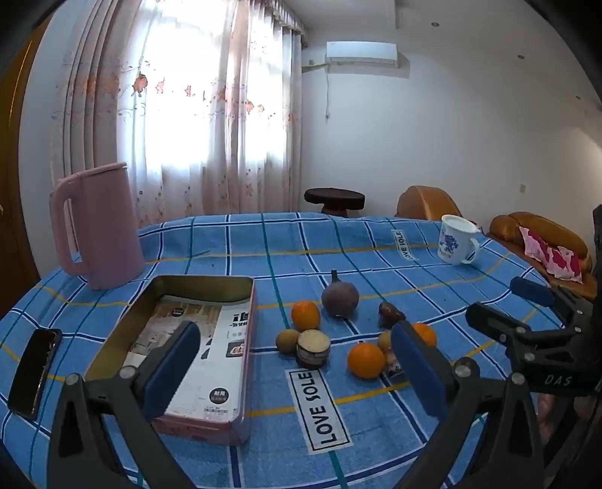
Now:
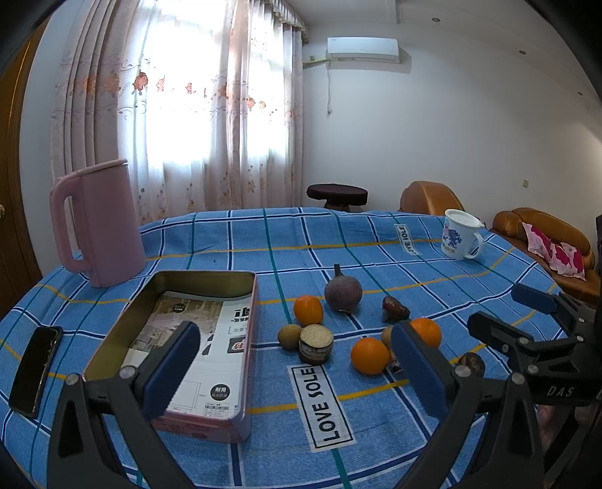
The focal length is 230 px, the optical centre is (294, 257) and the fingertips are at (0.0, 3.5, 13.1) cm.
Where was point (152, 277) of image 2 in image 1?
[151, 281]
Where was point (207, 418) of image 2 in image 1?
[207, 421]
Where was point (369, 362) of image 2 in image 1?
[365, 367]
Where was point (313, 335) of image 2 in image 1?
[311, 340]
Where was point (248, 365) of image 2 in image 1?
[247, 368]
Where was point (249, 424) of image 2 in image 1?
[248, 427]
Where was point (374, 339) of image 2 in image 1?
[370, 344]
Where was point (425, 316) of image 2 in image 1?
[421, 321]
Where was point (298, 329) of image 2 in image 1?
[296, 334]
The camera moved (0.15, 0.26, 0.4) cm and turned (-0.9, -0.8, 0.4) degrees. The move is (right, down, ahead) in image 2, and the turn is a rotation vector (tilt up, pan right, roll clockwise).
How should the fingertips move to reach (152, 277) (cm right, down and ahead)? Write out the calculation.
In image 1: (151, 281)
Lens distortion: too large to triangulate
Estimated depth ≈ 26.7 cm
Right of the camera ≈ -19.1 cm
Down from the camera ≈ 2.8 cm
Offset = (right, down, depth) - fingertips = (-19.1, 2.8, 26.7) - (0.0, 3.5, 13.1) = (-19.1, -0.7, 13.6) cm
Between the fingers? no
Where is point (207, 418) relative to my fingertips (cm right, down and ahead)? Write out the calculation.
In image 1: (207, 421)
Lens distortion: too large to triangulate
Estimated depth ≈ 11.6 cm
Right of the camera ≈ -5.7 cm
Down from the camera ≈ 10.6 cm
Offset = (right, down, depth) - fingertips = (-5.7, 10.6, 11.6) - (0.0, 3.5, 13.1) = (-5.7, 7.1, -1.5) cm
Between the fingers? no
